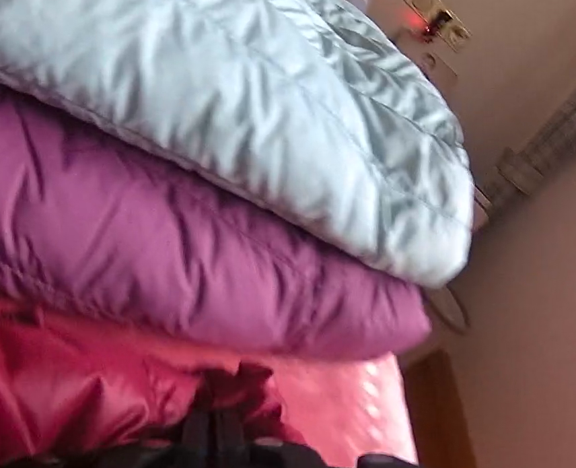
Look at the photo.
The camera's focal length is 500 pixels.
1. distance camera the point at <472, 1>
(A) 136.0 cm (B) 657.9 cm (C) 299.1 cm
(A)
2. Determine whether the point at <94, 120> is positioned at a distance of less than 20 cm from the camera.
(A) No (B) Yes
(B)
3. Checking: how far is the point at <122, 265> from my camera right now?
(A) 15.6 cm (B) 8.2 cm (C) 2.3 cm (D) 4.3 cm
(A)
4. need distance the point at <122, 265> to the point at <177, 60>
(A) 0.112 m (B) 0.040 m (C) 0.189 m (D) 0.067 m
(D)
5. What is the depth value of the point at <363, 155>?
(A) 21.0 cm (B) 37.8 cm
(A)
